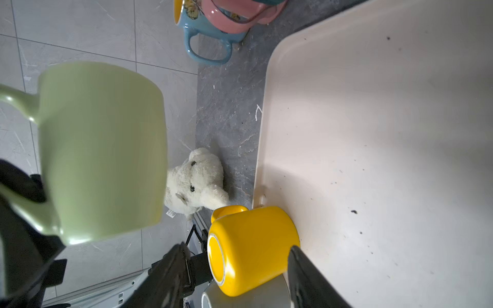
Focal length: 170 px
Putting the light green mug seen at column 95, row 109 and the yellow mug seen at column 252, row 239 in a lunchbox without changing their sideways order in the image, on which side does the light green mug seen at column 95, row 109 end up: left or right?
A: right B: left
B: left
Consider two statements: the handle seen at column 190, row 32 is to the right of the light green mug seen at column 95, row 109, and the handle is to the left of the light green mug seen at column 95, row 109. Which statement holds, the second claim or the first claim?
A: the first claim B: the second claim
A: the first claim
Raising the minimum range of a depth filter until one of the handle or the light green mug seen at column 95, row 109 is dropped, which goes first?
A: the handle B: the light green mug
B: the light green mug
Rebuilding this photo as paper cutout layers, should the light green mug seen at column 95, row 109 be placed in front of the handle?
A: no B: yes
B: yes
